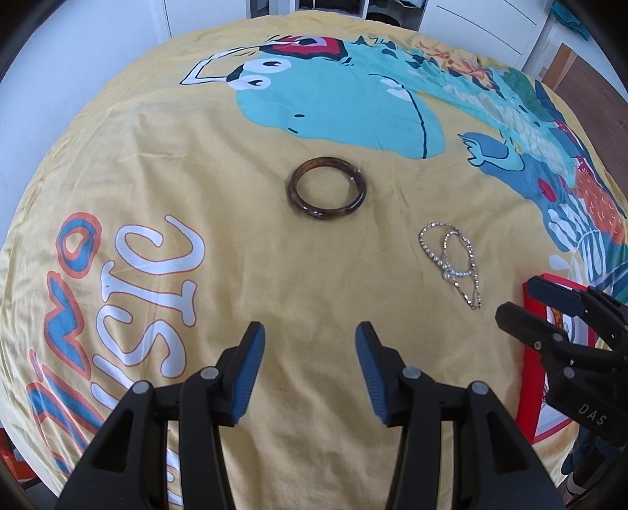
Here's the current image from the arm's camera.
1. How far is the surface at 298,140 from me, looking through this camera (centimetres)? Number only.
25.0
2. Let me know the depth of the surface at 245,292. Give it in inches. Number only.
7.7
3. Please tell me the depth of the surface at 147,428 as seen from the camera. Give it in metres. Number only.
0.048
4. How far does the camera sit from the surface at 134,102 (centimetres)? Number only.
28.3
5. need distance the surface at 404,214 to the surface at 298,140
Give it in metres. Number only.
0.144
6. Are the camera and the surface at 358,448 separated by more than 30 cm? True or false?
false
